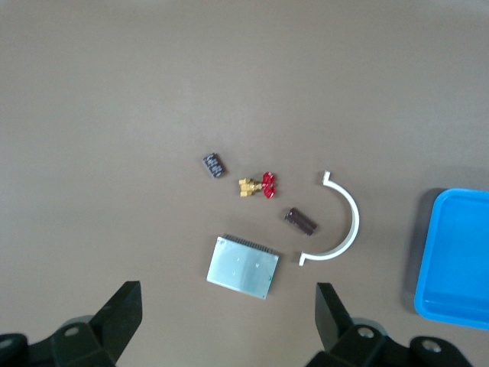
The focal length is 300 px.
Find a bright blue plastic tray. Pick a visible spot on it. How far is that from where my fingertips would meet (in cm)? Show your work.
Where the fingertips would meet: pixel (228, 298), depth: about 16.4 cm
Bright blue plastic tray: pixel (452, 290), depth: about 59.0 cm
Ahead = object depth - fingertip depth = 59.0 - 16.4 = 42.6 cm
Right of the fingertips: about 42.4 cm
Down from the fingertips: about 14.7 cm
Straight-line distance = sqrt(ahead^2 + right^2 + down^2) = sqrt(42.6^2 + 42.4^2 + 14.7^2) = 61.9 cm
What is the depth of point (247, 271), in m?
0.608
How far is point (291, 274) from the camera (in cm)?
63.4
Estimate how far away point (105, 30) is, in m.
0.622
